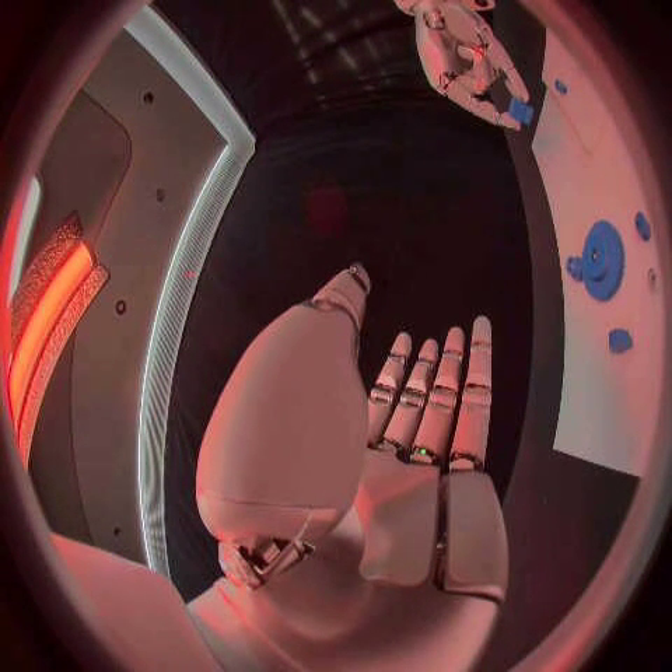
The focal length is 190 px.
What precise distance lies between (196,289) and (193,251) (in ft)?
0.676

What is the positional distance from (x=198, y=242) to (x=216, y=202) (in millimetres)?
280

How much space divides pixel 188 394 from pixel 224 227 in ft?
2.765

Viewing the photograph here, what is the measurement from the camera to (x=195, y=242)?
99.2 cm

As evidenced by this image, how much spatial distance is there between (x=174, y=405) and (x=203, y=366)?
15.46 inches

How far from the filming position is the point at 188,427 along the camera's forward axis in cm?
76.9

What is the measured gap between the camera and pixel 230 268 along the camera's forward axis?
2.920 feet

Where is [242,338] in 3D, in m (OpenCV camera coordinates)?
(-0.407, 0.016, 0.762)

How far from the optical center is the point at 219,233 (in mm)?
1058

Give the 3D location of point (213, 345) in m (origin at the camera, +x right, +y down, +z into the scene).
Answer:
(-0.597, 0.045, 0.804)

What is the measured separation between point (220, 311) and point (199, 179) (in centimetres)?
92.0

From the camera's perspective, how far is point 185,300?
95.6 cm

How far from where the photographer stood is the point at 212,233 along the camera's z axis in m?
1.058

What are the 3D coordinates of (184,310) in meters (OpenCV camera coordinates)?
(-0.950, -0.115, 0.950)

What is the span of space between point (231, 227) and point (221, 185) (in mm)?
407

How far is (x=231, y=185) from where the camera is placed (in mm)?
1127

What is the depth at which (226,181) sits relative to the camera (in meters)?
1.102

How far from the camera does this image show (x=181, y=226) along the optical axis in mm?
936
